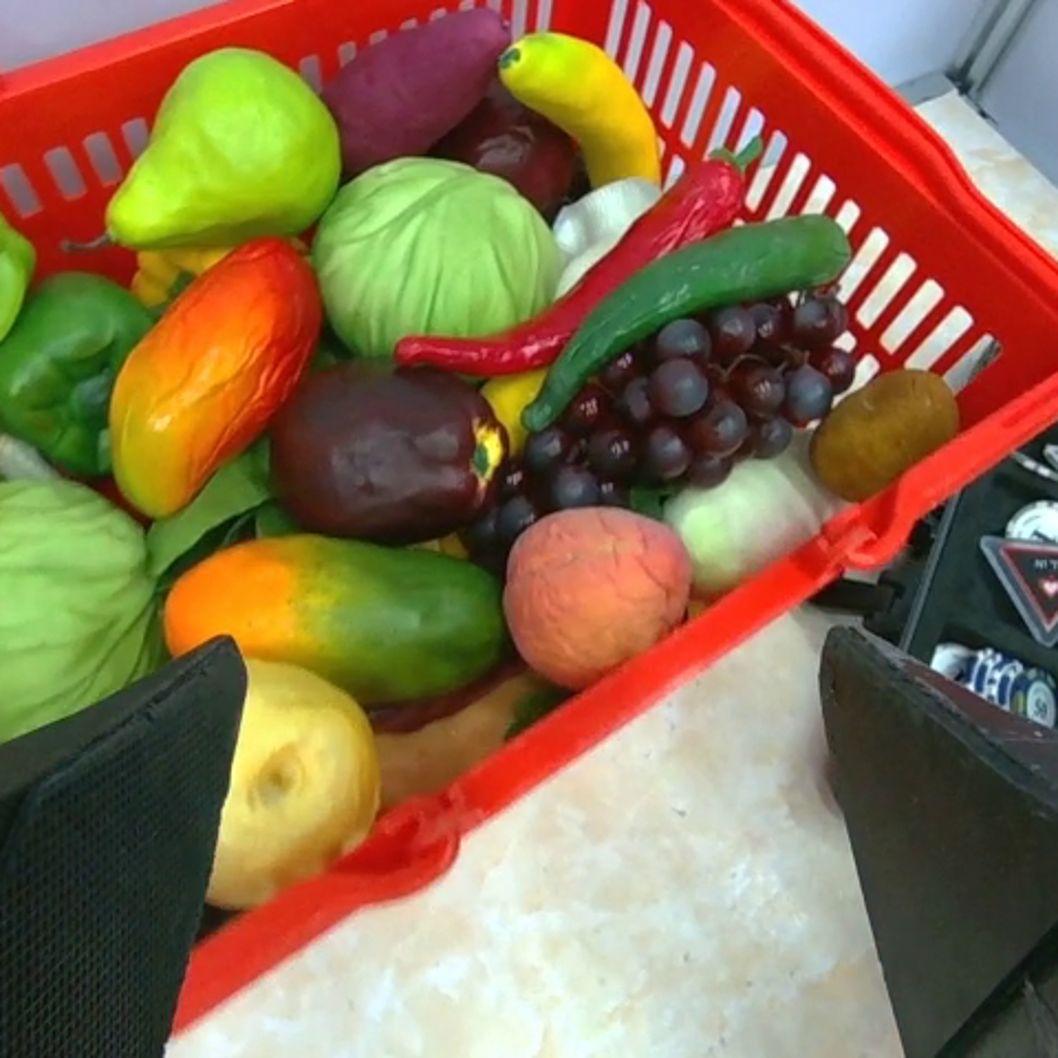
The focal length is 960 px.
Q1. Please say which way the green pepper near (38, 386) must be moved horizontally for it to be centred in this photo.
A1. Right

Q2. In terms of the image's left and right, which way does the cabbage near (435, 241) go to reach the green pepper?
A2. Left

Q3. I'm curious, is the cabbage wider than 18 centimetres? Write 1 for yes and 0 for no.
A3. 0

